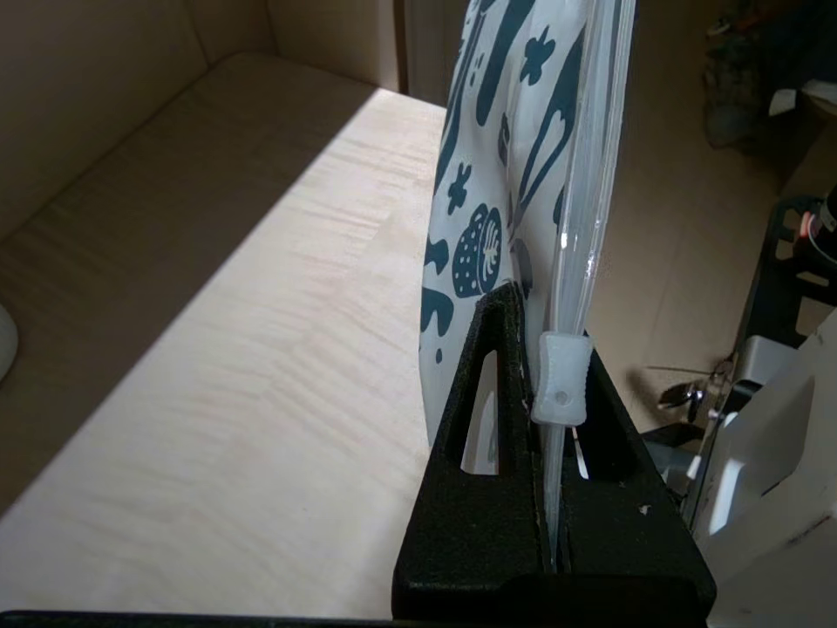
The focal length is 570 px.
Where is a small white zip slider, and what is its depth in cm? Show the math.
Position in the image: (561, 392)
Edges: (557, 425), (567, 333)
Size in the image = √((567 - 557)² + (425 - 333)²) = 93 px
Real size ≈ 1.5 cm
Distance = focal length × real size / size in the image = 570 × 1.5 / 93 = 9.2 cm
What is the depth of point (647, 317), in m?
1.27
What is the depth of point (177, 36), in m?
0.44
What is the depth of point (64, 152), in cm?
38.9
